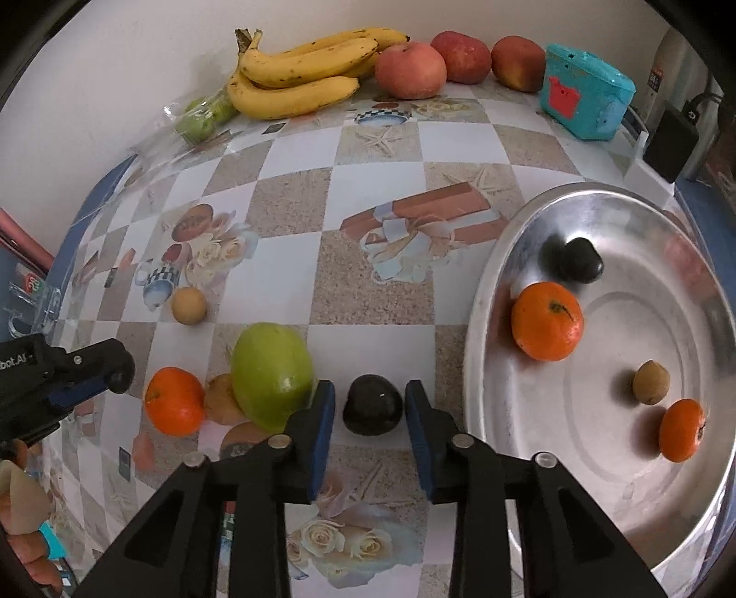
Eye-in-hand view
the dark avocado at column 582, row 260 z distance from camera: 0.117m
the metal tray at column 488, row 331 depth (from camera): 0.103m
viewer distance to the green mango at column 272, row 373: 0.111m
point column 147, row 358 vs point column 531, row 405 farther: Point column 147, row 358
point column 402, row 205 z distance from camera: 0.169m
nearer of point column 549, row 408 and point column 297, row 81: Point column 549, row 408
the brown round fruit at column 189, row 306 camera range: 0.152m
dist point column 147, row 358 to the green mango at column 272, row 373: 0.140m
